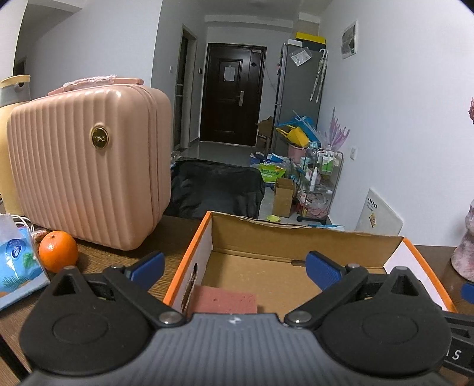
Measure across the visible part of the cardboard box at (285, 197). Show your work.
Actual size ≈ 16.4 cm
Edge pixels: (274, 196), (292, 198)
Size in pixels = √((292 − 274)² + (198 − 196)²) = 18 px
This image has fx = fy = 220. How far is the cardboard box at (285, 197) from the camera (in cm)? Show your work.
Distance = focal length × actual size ÷ size in pixels = 220 × 16.4 ÷ 18 = 200.4 cm
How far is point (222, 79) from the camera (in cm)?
399.7
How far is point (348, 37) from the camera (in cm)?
141.2
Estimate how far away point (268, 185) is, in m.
2.401
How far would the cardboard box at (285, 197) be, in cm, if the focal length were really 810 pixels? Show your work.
Distance = focal length × actual size ÷ size in pixels = 810 × 16.4 ÷ 18 = 738.0 cm
